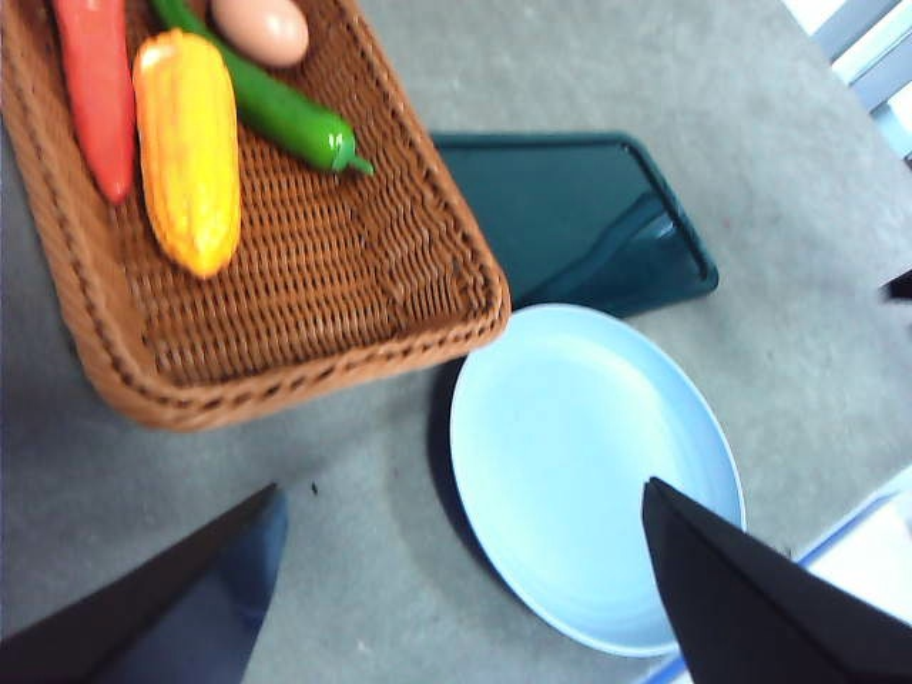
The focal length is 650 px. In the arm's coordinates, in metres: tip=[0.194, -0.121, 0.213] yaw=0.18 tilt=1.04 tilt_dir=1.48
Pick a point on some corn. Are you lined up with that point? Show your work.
Corn: pixel (190, 150)
Where the gripper would land if it went straight down: (275, 668)
Error right in the image ≈ -0.087 m
Error up in the image ≈ 0.199 m
Image right, in the arm's axes = (cos(yaw), sin(yaw)) = (cos(0.18), sin(0.18)) = (0.984, 0.179)
Image up, in the arm's axes = (-sin(yaw), cos(yaw)) = (-0.179, 0.984)
Move = error right × image right + error up × image up = -0.087 × (0.984, 0.179) + 0.199 × (-0.179, 0.984) = (-0.121, 0.180) m
New position = tip + move = (0.194, -0.121) + (-0.121, 0.180) = (0.073, 0.059) m
Length of the move = √((-0.121)² + 0.180²) = 0.217 m
Lined up (within 0.02 m)? 0.217 ≥ 0.02, so no
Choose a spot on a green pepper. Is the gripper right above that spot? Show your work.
Green pepper: pixel (272, 107)
Where the gripper would land if it went straight down: (275, 668)
Error right in the image ≈ -0.058 m
Error up in the image ≈ 0.271 m
Image right, in the arm's axes = (cos(yaw), sin(yaw)) = (cos(0.18), sin(0.18)) = (0.984, 0.179)
Image up, in the arm's axes = (-sin(yaw), cos(yaw)) = (-0.179, 0.984)
Move = error right × image right + error up × image up = -0.058 × (0.984, 0.179) + 0.271 × (-0.179, 0.984) = (-0.106, 0.256) m
New position = tip + move = (0.194, -0.121) + (-0.106, 0.256) = (0.088, 0.135) m
Length of the move = √((-0.106)² + 0.256²) = 0.277 m
Lined up (within 0.02 m)? 0.277 ≥ 0.02, so no
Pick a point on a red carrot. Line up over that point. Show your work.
Red carrot: pixel (90, 86)
Where the gripper would land if it went straight down: (275, 668)
Error right in the image ≈ -0.137 m
Error up in the image ≈ 0.229 m
Image right, in the arm's axes = (cos(yaw), sin(yaw)) = (cos(0.18), sin(0.18)) = (0.984, 0.179)
Image up, in the arm's axes = (-sin(yaw), cos(yaw)) = (-0.179, 0.984)
Move = error right × image right + error up × image up = -0.137 × (0.984, 0.179) + 0.229 × (-0.179, 0.984) = (-0.176, 0.201) m
New position = tip + move = (0.194, -0.121) + (-0.176, 0.201) = (0.018, 0.080) m
Length of the move = √((-0.176)² + 0.201²) = 0.267 m
Lined up already (within 0.02 m)? 0.267 ≥ 0.02, so no
